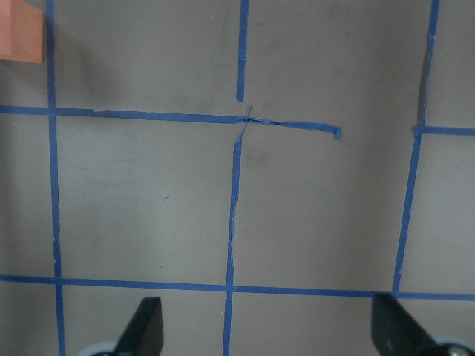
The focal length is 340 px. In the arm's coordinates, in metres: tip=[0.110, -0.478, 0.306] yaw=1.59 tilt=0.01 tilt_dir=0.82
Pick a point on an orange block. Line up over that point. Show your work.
Orange block: at (22, 21)
Where the gripper would land: (247, 195)
Offset right in the picture ≈ -0.255 m
Offset up in the picture ≈ 0.217 m
Picture right, in the arm's axes = (cos(yaw), sin(yaw)) = (cos(1.59), sin(1.59)) = (-0.019, 1.000)
Picture up, in the arm's axes = (-sin(yaw), cos(yaw)) = (-1.000, -0.019)
Move = offset right × picture right + offset up × picture up = -0.255 × (-0.019, 1.000) + 0.217 × (-1.000, -0.019) = (-0.212, -0.259) m
Target = tip + move = (0.110, -0.478) + (-0.212, -0.259) = (-0.102, -0.737) m
Distance to move = √((-0.212)² + (-0.259)²) = 0.335 m
Lined up before moving (within 0.02 m)? 0.335 ≥ 0.02, so no
